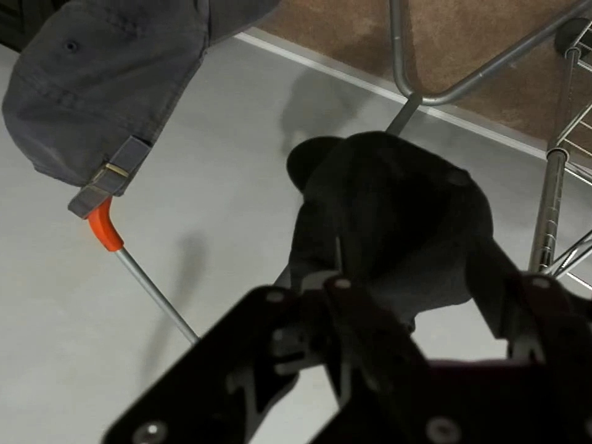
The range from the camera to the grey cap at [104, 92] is 33.1 centimeters.
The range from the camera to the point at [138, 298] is 72.4 centimeters.
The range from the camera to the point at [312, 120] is 115.8 centimeters.
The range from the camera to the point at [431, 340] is 73.8 centimeters.
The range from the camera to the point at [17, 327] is 66.5 centimeters.
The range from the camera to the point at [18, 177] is 85.6 centimeters.
